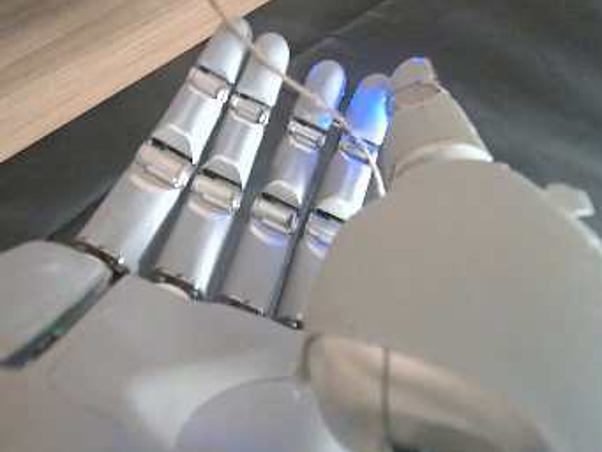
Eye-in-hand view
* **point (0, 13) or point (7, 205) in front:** Point (0, 13)
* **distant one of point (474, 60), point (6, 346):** Point (474, 60)
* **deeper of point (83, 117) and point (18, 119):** Point (83, 117)
